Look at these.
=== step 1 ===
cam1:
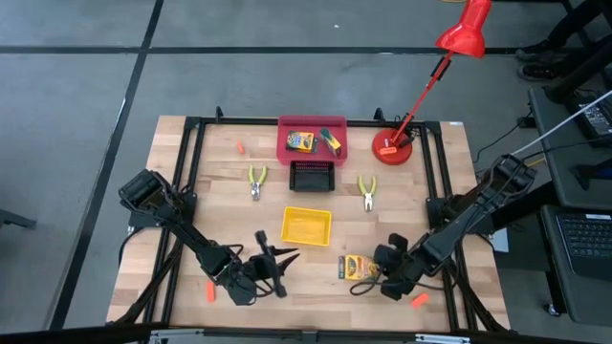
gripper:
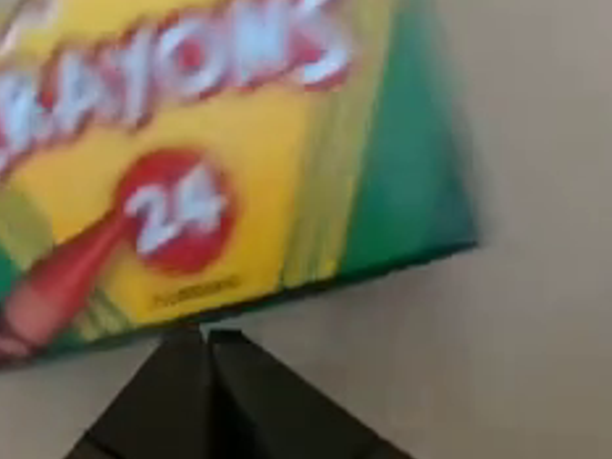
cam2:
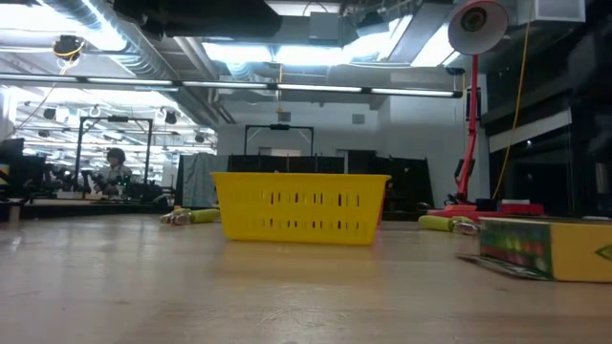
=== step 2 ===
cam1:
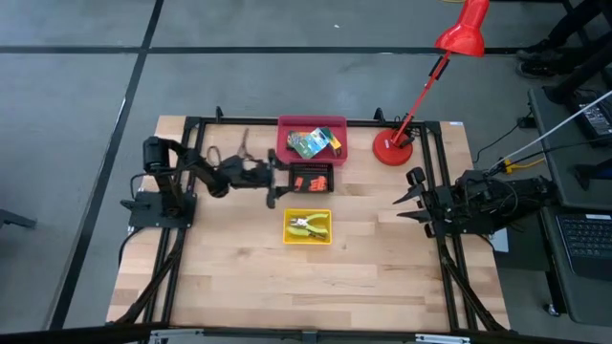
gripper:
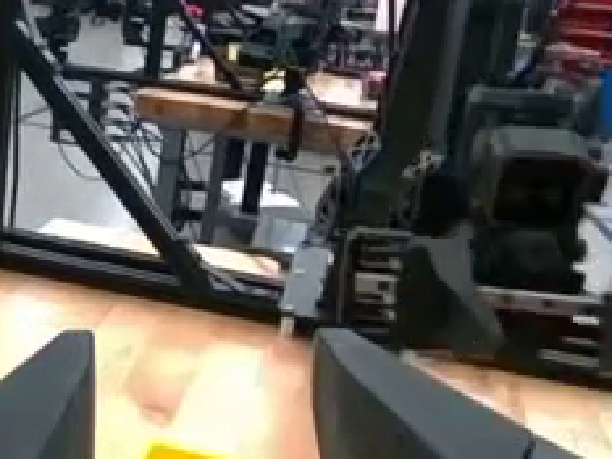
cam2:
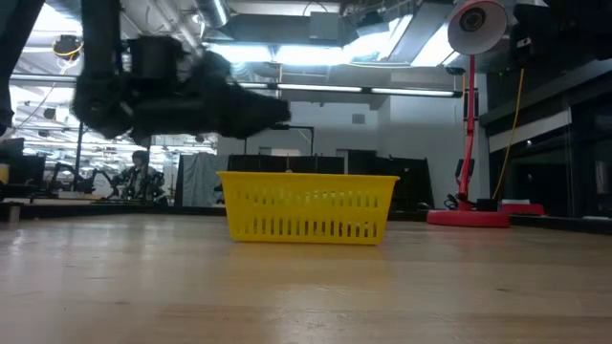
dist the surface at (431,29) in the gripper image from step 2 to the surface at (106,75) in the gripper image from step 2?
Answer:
152.2 cm
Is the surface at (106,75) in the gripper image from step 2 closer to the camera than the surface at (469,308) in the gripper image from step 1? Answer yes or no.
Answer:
No
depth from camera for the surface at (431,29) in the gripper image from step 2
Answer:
67.8 cm
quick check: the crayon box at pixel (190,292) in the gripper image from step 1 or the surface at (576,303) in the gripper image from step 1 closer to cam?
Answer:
The crayon box at pixel (190,292) in the gripper image from step 1
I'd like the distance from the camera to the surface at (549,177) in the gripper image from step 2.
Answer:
45.7 cm
